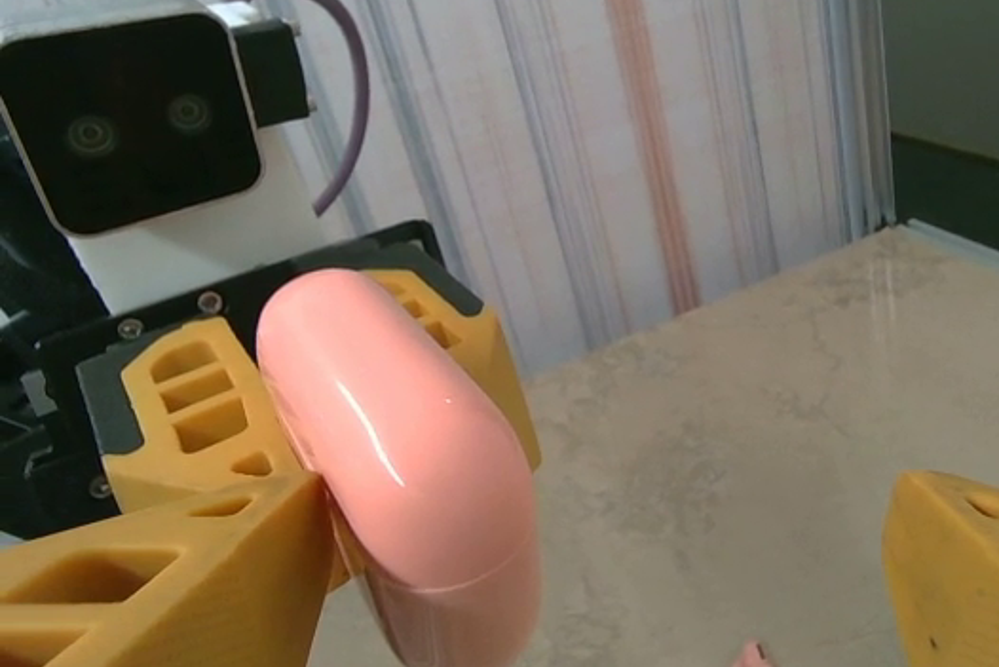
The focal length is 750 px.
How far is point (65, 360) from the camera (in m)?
0.153
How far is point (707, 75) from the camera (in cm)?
76.9
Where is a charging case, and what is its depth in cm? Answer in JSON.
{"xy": [409, 472], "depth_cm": 8.4}
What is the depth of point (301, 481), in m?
0.088
